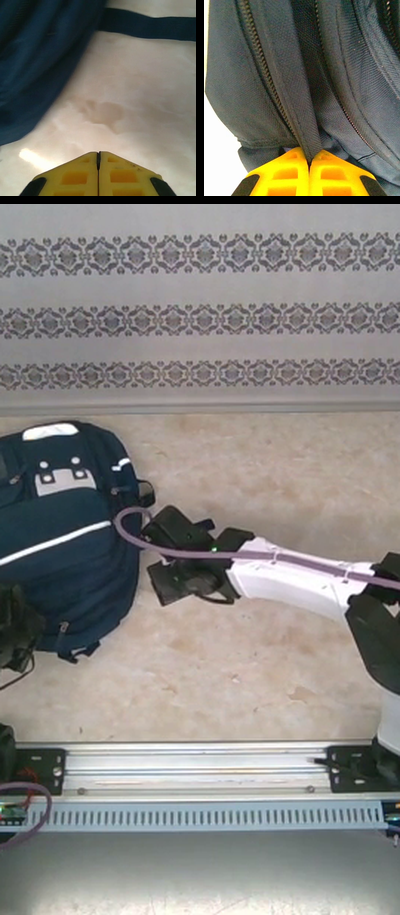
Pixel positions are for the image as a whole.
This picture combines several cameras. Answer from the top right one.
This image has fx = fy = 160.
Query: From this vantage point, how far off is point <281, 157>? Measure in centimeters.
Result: Somewhere near 7.9 cm.
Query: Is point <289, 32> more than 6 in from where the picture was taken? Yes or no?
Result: No
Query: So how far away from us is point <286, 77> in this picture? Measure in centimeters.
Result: Somewhere near 6.7 cm.
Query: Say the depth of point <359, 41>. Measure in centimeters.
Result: Its depth is about 7.1 cm.
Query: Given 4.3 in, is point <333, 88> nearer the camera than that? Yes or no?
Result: Yes
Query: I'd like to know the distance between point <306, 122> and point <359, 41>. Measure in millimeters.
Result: Looks like 44 mm.
